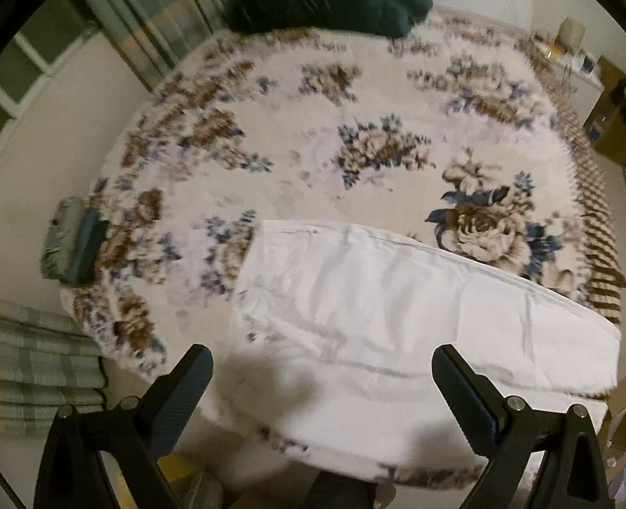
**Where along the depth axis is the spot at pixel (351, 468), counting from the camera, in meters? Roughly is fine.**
0.32 meters.

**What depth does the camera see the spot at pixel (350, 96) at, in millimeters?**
570 millimeters.

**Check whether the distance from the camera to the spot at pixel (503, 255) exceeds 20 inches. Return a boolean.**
False

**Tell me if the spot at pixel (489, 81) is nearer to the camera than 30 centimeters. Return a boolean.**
False

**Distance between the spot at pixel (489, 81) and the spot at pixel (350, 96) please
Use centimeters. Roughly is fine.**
43 centimeters.

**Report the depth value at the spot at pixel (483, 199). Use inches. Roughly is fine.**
16 inches.

